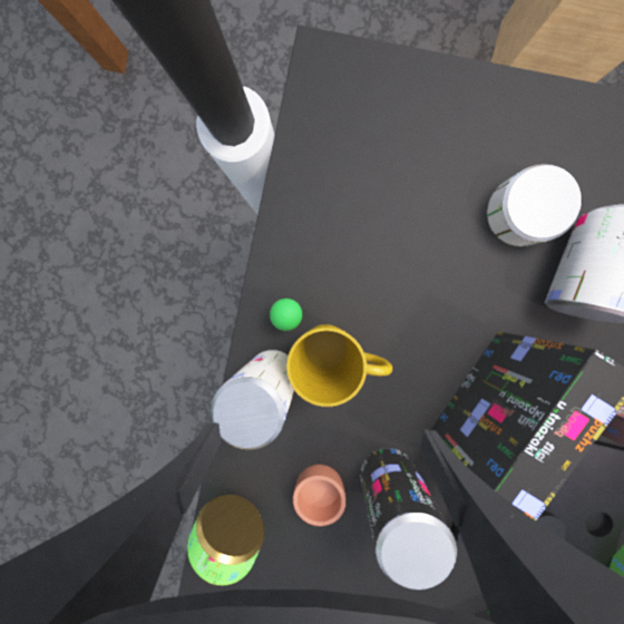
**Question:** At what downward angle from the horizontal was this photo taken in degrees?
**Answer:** 86

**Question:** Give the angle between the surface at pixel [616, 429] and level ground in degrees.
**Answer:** 90

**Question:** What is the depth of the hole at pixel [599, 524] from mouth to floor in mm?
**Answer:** 7

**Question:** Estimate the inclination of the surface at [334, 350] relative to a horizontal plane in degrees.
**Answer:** 0

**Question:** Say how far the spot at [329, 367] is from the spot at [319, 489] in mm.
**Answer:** 170

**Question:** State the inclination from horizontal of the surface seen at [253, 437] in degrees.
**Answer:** 0

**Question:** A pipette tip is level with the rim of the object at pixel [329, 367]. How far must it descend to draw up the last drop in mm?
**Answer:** 96

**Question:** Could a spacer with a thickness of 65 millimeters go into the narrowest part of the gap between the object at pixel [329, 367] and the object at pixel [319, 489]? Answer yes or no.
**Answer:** Yes.

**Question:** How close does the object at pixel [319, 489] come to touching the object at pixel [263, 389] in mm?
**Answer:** 102

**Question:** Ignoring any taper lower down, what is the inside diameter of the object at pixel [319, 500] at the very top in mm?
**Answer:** 57

